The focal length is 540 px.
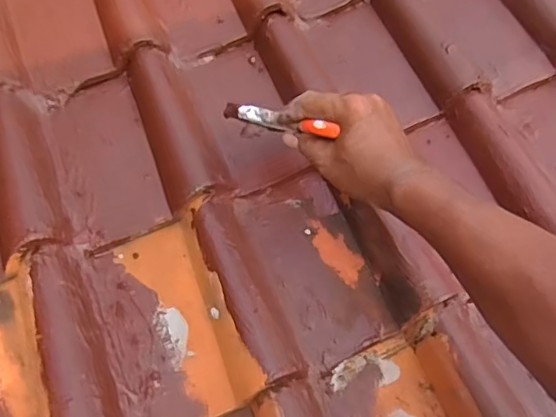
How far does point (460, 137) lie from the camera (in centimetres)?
68.6

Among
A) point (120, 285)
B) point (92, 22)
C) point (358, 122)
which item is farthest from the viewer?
point (92, 22)

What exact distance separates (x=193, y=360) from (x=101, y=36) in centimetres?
47.3

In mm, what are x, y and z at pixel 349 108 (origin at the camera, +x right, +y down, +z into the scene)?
(61, -85, 459)

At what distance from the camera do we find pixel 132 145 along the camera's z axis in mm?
689

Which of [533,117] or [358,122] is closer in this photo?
[358,122]

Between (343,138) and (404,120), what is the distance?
0.28m

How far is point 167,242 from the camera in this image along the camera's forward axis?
2.099 ft

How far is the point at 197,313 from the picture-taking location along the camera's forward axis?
597 mm

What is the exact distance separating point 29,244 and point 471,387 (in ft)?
1.59

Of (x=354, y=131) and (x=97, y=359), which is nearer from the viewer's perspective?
(x=354, y=131)

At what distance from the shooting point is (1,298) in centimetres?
61.0

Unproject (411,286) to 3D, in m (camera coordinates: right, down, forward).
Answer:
(0.144, 0.085, 0.577)

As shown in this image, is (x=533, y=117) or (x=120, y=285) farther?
(x=533, y=117)

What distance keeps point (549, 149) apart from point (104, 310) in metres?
0.58

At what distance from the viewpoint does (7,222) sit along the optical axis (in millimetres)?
615

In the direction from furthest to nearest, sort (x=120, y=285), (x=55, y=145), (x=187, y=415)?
(x=55, y=145) > (x=120, y=285) > (x=187, y=415)

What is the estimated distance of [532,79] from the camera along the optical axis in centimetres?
72.7

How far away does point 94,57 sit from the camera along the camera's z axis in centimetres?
75.4

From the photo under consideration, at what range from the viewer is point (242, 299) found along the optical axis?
0.57m

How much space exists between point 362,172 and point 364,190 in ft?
0.05

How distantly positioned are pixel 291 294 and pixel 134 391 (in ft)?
0.63

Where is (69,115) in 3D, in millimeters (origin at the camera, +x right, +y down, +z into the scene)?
(-270, -121, 716)
